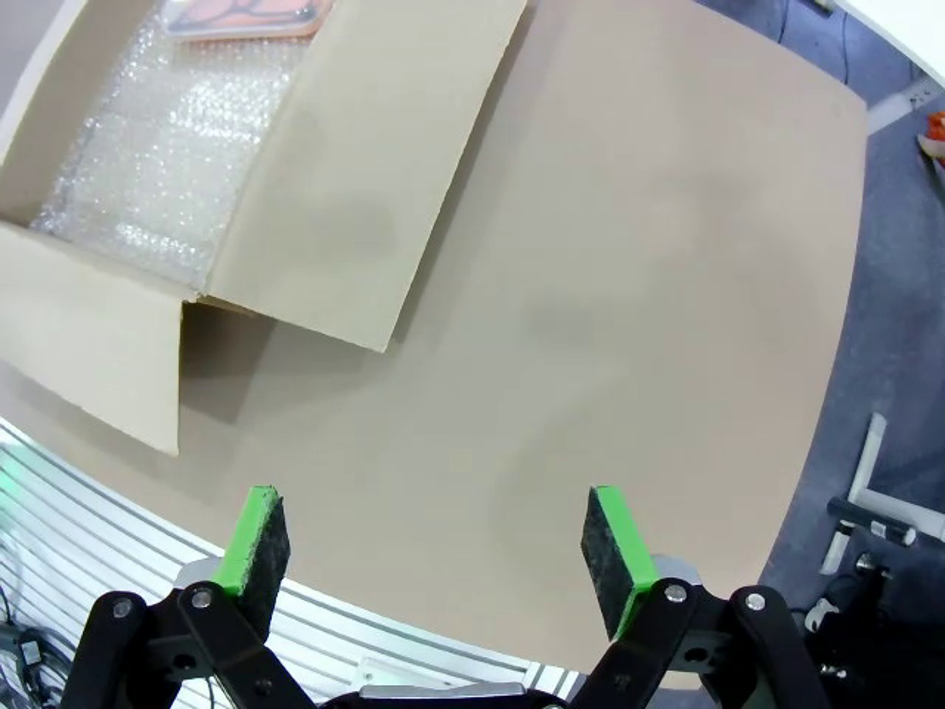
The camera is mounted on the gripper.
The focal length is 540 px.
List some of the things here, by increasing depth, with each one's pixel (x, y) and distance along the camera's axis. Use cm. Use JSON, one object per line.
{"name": "open cardboard box", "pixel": [334, 217], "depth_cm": 31.9}
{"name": "clear bubble wrap", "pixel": [152, 179], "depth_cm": 37.5}

